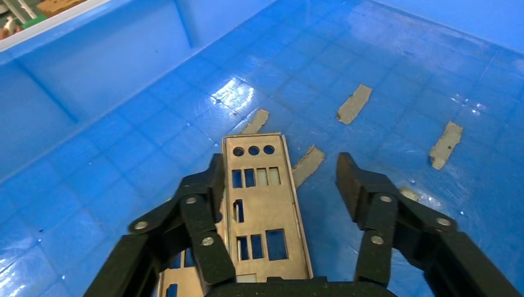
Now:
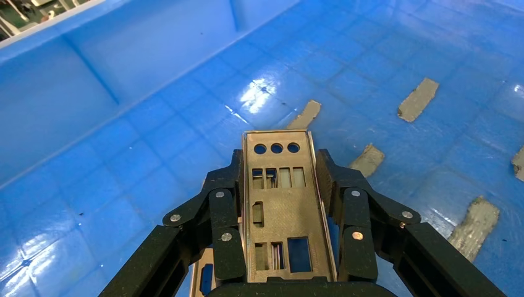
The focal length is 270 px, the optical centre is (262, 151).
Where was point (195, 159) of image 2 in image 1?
[153, 170]
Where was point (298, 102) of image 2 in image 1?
[248, 111]
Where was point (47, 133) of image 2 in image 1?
[2, 155]
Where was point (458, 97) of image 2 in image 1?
[387, 100]
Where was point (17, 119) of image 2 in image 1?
out of view
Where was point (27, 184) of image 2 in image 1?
out of view
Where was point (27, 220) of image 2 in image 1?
out of view
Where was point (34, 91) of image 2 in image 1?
out of view
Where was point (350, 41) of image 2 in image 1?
[296, 53]
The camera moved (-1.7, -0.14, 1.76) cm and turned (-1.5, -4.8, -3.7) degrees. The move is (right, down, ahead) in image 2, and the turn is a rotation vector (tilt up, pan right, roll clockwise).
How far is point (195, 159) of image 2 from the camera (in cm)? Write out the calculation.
Same point in image 1: (153, 170)
Lens distortion: small
Corrected for the turn = (153, 170) rotated by (1.5, 4.8, 3.7) degrees = (178, 156)
Shift in x = 178 - 195 = -17 px
Pixels from centre = 178 - 262 = -84 px
Depth = (focal length × move right - pixels from centre × move ahead) / shift = (270 × (-1.7) - (-84) × 1.76) / (-17) = (-459 - (-147.84)) / (-17) = -311.16 / (-17) = 18.3 cm
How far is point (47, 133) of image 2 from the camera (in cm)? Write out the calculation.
Same point in image 1: (2, 155)
Lens distortion: small
Corrected for the turn = (2, 155) rotated by (1.5, 4.8, 3.7) degrees = (43, 133)
Shift in x = 43 - 47 = -4 px, too small to triangulate
Depth ≈ 18.2 cm
